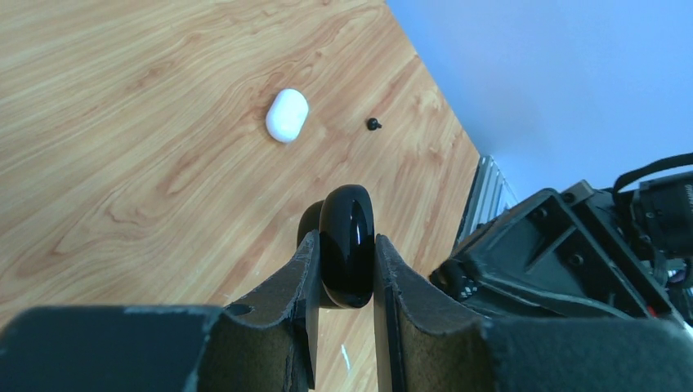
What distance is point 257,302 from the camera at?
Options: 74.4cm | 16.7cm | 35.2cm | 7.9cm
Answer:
7.9cm
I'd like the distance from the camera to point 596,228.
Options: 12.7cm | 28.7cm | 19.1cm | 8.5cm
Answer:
19.1cm
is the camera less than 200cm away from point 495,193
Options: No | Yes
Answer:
Yes
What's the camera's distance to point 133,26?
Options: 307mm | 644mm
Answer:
307mm
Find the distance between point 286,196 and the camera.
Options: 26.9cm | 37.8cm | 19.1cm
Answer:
37.8cm
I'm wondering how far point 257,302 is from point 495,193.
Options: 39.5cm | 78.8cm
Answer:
78.8cm
